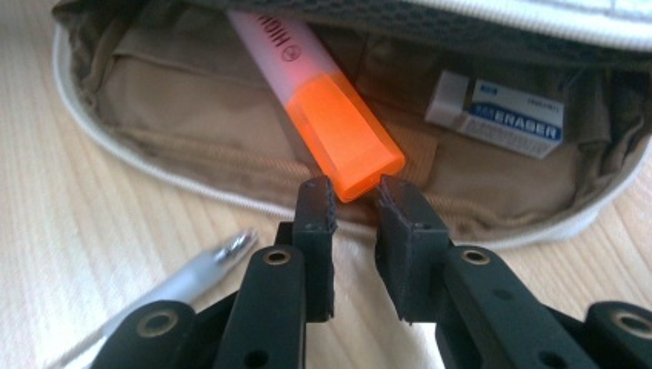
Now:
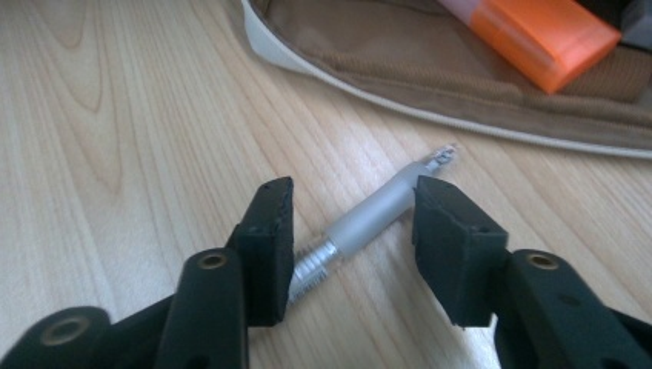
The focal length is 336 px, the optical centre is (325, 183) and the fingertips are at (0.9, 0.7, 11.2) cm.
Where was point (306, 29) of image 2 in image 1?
[134, 104]
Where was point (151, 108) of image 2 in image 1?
out of view
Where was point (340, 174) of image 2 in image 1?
[147, 258]
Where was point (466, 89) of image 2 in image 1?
[270, 171]
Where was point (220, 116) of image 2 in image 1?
[47, 194]
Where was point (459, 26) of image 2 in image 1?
[276, 103]
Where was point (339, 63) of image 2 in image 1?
[155, 143]
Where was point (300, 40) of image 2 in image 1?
[124, 116]
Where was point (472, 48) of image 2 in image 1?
[286, 127]
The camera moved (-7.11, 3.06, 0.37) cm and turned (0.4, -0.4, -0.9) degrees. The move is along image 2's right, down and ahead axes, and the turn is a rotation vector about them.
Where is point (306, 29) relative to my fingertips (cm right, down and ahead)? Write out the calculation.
Same point in image 1: (134, 104)
Lens distortion: small
Without the rotation = (134, 104) rotated by (-0.4, 0.4, 0.9) degrees = (139, 104)
Shift in x = 139 − 306 = -167 px
Pixels from centre = 139 − 325 = -186 px
Depth = (focal length × move right − pixels from centre × move ahead) ÷ shift = (336 × (-7.11) − (-186) × 0.37) ÷ (-167) = (-2388.96 − (-68.82)) ÷ (-167) = -2320.14 ÷ (-167) = 13.9 cm
Right of the camera = (x − centre x) × depth ÷ focal length = (306 − 325) × 13.9 ÷ 336 = -0.8 cm
Down from the camera = (y − centre y) × depth ÷ focal length = (29 − 183) × 13.9 ÷ 336 = -6.4 cm
From the fingertips = (right, down, depth) − fingertips = (-0.8, -6.4, 13.9) − (0.9, 0.7, 11.2) = (-1.7, -7.1, 2.7) cm
Would the fingertips close on that exact spot? no
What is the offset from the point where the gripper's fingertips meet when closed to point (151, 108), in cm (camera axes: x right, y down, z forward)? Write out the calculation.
Same point in image 1: out of view, so can't triangulate
Estimated depth ≈ 13.6 cm
Right of the camera = (x − centre x) × depth ÷ focal length = (151 − 325) × 13.6 ÷ 336 = -7.0 cm
Down from the camera = (y − centre y) × depth ÷ focal length = (108 − 183) × 13.6 ÷ 336 = -3.0 cm
From the fingertips = (right, down, depth) − fingertips = (-7.0, -3.0, 13.6) − (0.9, 0.7, 11.2) = (-7.9, -3.7, 2.4) cm
Would the fingertips close on that exact spot? no
